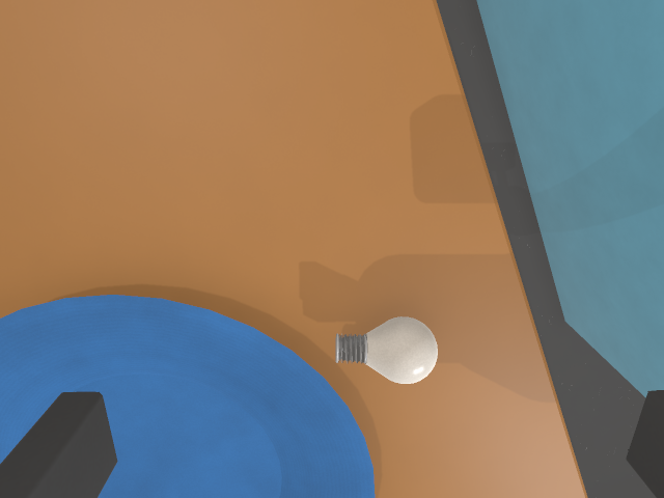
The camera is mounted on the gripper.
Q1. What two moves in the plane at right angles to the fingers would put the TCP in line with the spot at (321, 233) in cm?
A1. left 1.3 centimetres, then up 0.2 centimetres

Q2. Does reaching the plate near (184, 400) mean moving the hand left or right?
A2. left

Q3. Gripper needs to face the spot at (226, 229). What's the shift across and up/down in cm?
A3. left 5.6 centimetres, then up 0.4 centimetres

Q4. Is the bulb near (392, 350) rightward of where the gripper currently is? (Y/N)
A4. Y

